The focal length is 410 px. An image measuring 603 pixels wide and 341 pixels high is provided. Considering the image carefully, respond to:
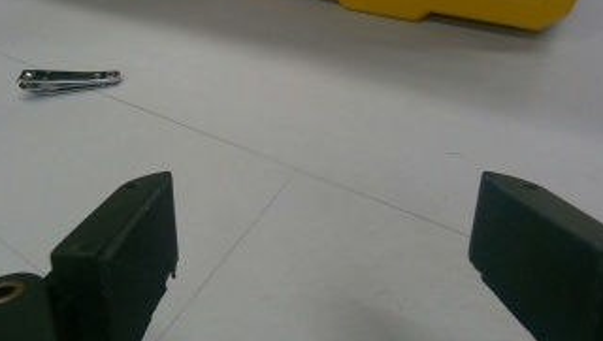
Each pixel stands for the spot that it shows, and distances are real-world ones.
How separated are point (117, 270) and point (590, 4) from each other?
30.5cm

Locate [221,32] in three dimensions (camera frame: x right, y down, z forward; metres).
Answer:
(-0.053, -0.091, 0.270)

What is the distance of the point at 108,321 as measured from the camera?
2.50 inches

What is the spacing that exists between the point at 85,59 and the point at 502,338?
27.3 cm

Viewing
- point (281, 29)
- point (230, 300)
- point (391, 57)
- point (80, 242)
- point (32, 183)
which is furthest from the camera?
point (281, 29)

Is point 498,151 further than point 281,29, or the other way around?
point 281,29

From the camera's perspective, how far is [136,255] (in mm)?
73

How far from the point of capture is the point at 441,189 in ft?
0.548

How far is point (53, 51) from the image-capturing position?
27.2 cm

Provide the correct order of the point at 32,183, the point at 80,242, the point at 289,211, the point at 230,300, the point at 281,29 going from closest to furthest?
the point at 80,242 < the point at 230,300 < the point at 289,211 < the point at 32,183 < the point at 281,29

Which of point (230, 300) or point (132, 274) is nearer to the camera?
point (132, 274)

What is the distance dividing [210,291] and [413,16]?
0.204m

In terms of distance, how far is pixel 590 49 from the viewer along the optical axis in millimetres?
225

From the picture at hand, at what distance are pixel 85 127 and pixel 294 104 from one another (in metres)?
0.111

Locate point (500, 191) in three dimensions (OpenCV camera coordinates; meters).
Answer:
(0.042, 0.004, 0.089)

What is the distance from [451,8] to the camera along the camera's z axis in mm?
240

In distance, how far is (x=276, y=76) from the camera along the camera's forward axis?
230 millimetres

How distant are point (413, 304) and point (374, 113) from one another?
9.8 centimetres

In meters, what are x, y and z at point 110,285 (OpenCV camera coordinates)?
(-0.030, 0.018, 0.064)

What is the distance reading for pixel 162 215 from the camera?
0.282 feet

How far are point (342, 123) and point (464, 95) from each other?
0.064m

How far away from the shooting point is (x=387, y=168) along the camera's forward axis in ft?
0.579
